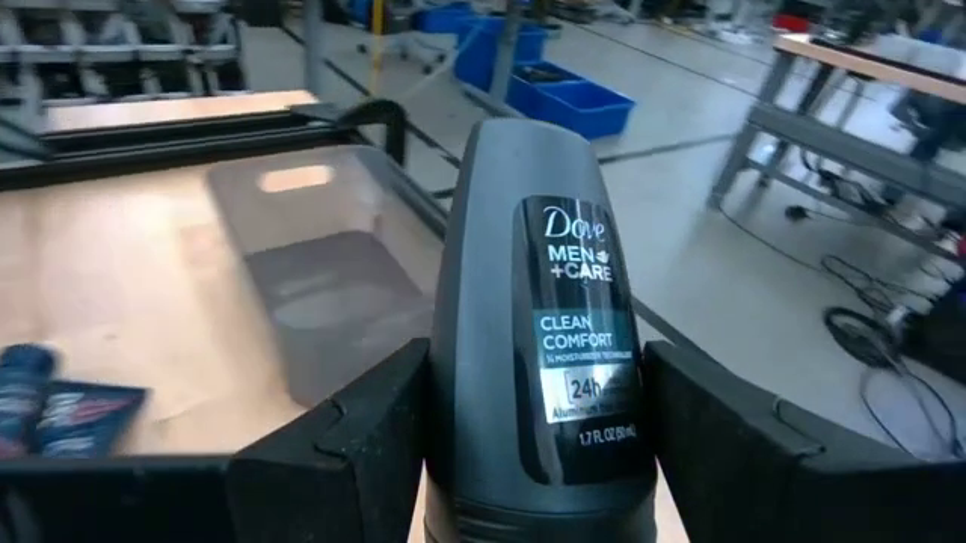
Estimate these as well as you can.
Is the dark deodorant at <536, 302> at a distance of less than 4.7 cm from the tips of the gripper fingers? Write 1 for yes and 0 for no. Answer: 1
